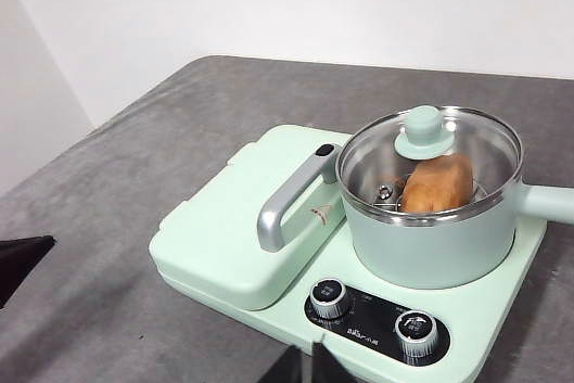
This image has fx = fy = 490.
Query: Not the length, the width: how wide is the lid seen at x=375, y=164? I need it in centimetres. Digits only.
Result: 10.1
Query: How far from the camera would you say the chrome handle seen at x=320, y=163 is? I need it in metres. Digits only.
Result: 0.488
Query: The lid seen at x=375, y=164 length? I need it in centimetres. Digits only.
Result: 15.4
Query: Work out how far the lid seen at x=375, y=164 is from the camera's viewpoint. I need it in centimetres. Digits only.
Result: 46.2
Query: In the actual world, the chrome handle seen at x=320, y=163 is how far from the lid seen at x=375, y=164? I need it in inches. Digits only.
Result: 2.3
